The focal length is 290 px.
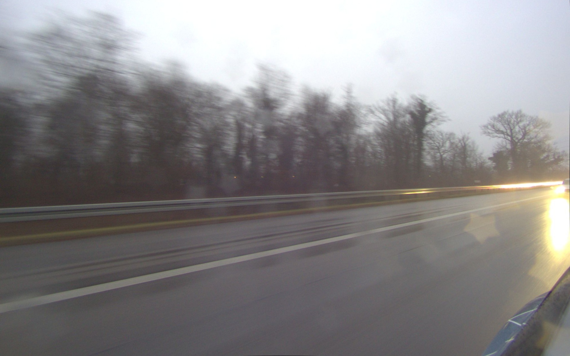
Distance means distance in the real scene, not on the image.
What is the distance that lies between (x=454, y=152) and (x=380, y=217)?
76016mm

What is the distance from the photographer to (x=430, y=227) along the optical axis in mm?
8509

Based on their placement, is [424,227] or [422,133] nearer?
[424,227]

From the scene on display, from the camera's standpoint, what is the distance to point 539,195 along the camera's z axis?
2370cm

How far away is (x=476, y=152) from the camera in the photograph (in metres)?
67.9

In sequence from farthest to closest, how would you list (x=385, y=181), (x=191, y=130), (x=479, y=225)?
(x=385, y=181) → (x=191, y=130) → (x=479, y=225)

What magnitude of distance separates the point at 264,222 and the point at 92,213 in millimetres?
4813

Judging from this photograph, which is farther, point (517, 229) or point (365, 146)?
point (365, 146)

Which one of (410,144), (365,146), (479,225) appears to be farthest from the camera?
(410,144)

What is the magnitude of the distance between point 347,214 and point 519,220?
5752mm

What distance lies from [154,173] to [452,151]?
7457 centimetres

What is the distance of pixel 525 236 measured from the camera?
24.4 ft

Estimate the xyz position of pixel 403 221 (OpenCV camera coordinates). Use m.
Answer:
(4.12, 1.51, 9.88)

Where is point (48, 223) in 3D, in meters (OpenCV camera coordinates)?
(-10.31, 2.11, 13.06)

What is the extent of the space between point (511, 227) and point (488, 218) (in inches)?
79.3

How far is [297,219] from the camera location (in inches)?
399

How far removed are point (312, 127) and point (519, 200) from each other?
1778cm

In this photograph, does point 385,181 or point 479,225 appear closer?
point 479,225

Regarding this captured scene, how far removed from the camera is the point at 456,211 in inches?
489

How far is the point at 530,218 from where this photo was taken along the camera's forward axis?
35.2 feet

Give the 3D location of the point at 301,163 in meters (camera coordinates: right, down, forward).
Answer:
(2.11, -1.10, 31.01)

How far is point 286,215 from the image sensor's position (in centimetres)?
1105

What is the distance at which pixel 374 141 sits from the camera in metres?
52.9
